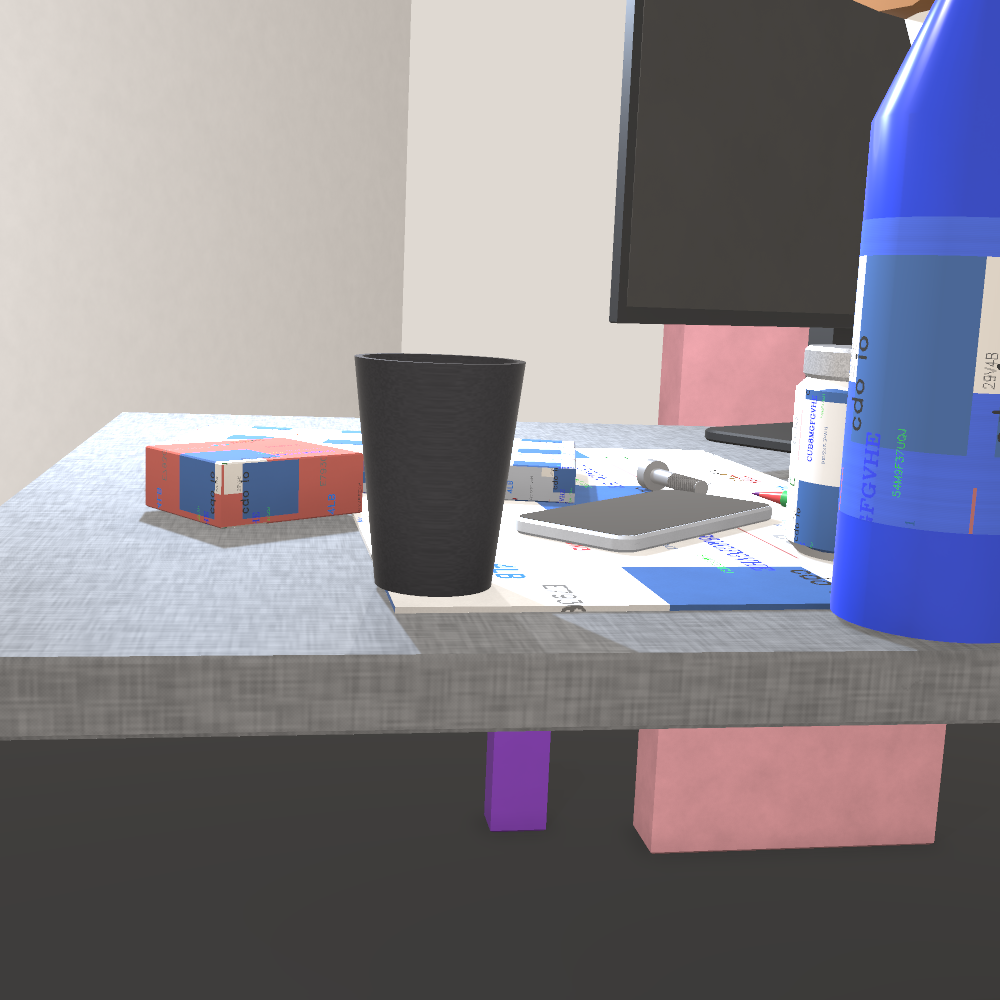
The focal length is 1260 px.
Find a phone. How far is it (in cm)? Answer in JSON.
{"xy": [642, 520], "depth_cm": 62.8}
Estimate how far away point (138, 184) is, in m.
3.810
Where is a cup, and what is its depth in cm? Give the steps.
Location: (436, 466)
Edge pixels: (365, 473), (507, 477)
Size in the image = sqrt((507 - 365)^2 + (477 - 473)^2) = 142 px
Actual size ≈ 5.5 cm
Depth = focal length * actual size / size in the image = 1260 * 5.5 / 142 = 48.8 cm
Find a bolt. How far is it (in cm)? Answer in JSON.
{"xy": [662, 478], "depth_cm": 76.4}
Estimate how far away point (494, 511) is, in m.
0.493
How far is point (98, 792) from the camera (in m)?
2.220
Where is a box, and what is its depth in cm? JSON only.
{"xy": [253, 481], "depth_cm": 61.3}
